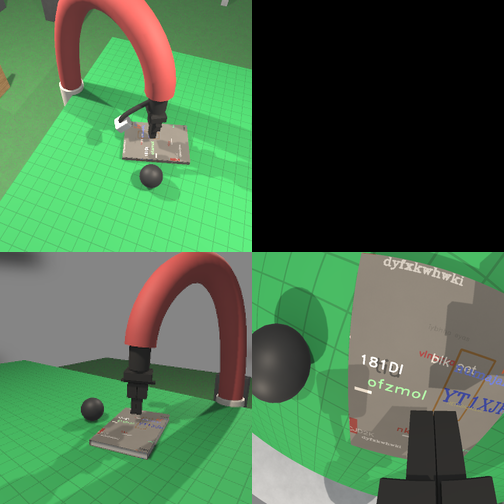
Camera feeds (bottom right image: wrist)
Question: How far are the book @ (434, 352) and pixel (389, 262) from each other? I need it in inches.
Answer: 2.5 inches

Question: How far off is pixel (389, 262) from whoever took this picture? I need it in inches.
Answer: 3.2 inches

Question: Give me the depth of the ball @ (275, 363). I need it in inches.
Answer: 4.1 inches

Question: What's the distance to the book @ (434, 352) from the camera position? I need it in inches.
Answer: 4.2 inches

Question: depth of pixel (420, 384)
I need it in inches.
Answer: 4.9 inches

